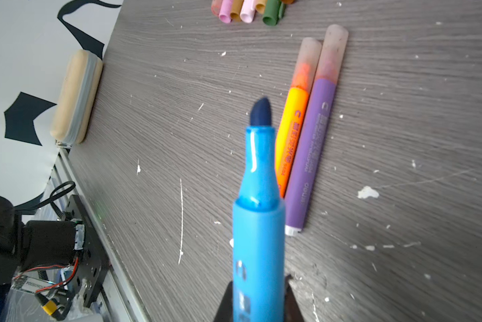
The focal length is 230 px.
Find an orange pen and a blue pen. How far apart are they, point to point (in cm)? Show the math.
Orange pen: pixel (294, 125), depth ≈ 16.0 cm
Blue pen: pixel (258, 203), depth ≈ 5.5 cm
Difference across the image ≈ 4.1 cm
Depth difference = 16.0 - 5.5 = 10.5 cm
Total distance = √(difference across the image² + depth difference²) = √(4.1² + 10.5²) = 11.3 cm
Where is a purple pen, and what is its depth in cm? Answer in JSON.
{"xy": [312, 147], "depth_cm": 14.8}
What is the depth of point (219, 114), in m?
0.225
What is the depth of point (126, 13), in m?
0.460
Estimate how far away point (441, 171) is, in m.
0.114
